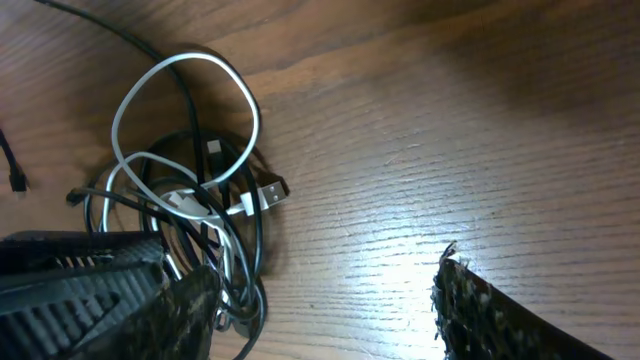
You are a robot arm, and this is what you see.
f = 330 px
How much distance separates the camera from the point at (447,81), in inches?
5.9 in.
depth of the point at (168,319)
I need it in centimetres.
7.4 cm.
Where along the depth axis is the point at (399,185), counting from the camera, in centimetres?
17.2 cm.
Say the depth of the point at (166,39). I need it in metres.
0.210 m.
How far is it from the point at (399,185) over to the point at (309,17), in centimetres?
10.0 cm.
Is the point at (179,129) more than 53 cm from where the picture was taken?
No.
